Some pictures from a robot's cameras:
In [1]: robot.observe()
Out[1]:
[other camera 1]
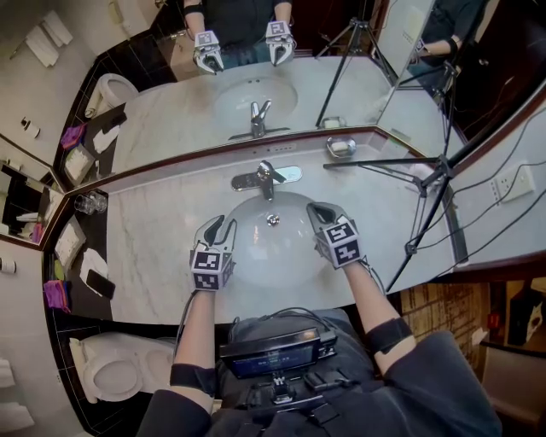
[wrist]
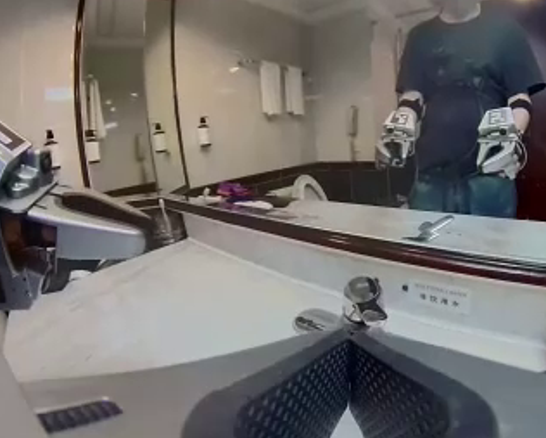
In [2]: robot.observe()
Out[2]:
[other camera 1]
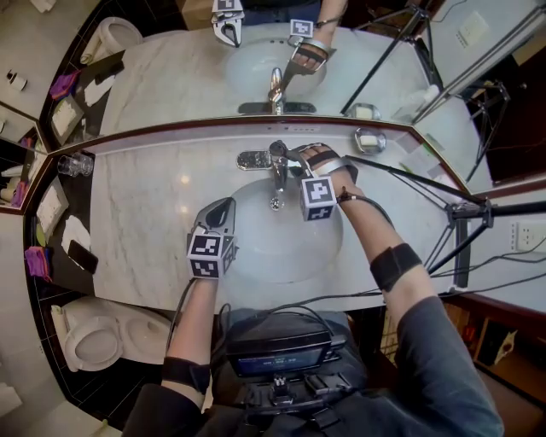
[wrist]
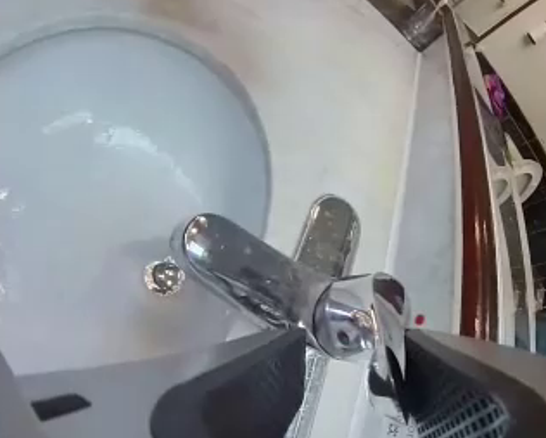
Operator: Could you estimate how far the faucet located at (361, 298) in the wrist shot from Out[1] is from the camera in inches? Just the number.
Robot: 12.4
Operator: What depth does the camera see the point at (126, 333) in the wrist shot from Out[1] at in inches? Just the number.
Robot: 19.1
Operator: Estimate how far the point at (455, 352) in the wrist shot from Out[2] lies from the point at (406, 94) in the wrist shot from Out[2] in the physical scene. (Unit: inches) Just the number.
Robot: 21.3
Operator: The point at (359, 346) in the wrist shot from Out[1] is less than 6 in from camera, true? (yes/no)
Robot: yes
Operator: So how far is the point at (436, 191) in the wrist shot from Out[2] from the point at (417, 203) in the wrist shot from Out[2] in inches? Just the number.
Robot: 1.3
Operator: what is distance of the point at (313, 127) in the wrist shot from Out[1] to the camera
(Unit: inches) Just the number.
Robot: 81.4
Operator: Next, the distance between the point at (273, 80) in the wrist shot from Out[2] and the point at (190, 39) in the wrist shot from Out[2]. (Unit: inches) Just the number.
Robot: 4.4
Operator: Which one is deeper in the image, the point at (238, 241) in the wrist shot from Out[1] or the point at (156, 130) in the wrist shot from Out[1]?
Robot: point at (156, 130) in the wrist shot from Out[1]
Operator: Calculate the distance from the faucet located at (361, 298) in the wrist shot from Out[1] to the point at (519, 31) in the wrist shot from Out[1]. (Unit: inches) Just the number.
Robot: 37.1
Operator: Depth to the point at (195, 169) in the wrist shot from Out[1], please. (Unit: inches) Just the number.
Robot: 61.2
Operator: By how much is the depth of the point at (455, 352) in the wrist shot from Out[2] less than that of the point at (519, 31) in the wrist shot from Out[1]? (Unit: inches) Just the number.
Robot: 15.1
